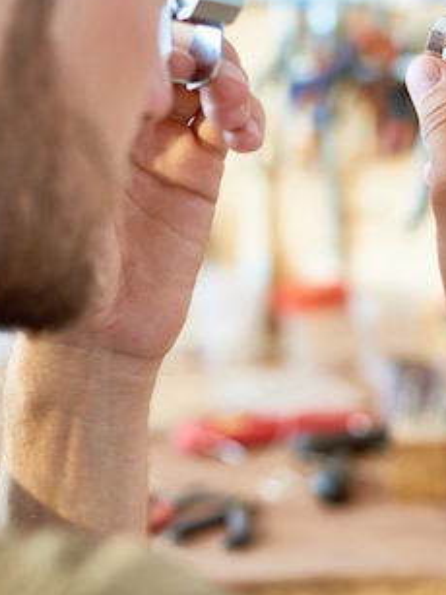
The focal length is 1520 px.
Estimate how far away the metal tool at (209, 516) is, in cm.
153.7
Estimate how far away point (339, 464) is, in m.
1.78
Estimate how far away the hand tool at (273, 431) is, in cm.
188.5
